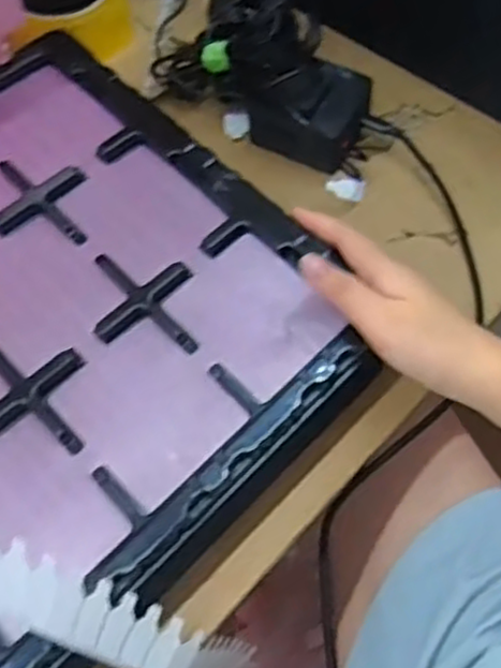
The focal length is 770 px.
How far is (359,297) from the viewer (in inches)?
16.62

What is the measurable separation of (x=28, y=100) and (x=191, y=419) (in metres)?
0.275

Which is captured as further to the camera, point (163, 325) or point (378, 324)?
point (163, 325)

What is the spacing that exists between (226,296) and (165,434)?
0.296 feet

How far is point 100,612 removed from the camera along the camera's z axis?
1.276 ft

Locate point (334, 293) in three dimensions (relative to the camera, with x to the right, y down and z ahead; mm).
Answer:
(48, -24, 430)

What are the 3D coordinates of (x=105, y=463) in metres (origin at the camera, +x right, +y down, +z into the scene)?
(-0.075, 0.066, 0.430)

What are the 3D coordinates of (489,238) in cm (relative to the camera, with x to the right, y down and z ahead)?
(17.5, -7.0, 54.2)

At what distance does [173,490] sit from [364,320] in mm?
134

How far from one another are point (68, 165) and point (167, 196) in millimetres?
75

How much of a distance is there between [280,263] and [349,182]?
0.443 ft

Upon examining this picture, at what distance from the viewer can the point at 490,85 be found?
0.591m

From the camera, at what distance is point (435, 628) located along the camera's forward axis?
0.531m

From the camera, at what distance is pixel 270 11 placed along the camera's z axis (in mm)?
545

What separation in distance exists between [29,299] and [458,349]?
255 millimetres

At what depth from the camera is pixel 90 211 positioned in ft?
1.656

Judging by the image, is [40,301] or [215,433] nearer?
[215,433]

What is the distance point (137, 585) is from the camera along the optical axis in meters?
0.405

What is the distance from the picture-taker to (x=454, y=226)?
550 mm

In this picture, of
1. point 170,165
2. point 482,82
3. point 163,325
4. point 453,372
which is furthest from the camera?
point 482,82

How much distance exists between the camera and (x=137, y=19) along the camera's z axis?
2.261 ft

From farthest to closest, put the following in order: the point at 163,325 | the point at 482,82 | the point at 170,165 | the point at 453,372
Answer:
the point at 482,82
the point at 170,165
the point at 163,325
the point at 453,372

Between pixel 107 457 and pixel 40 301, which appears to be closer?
pixel 107 457
